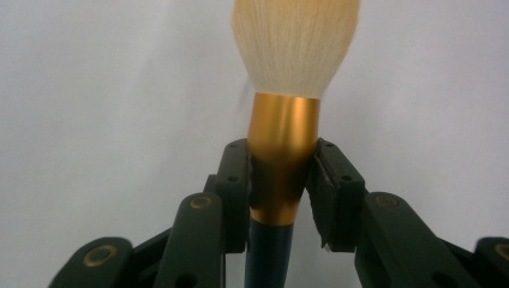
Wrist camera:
The real-world width of the gold ferrule at 283,127 is close to 1.9 cm.
End to end, the gold ferrule at 283,127 spans about 4.3 cm.
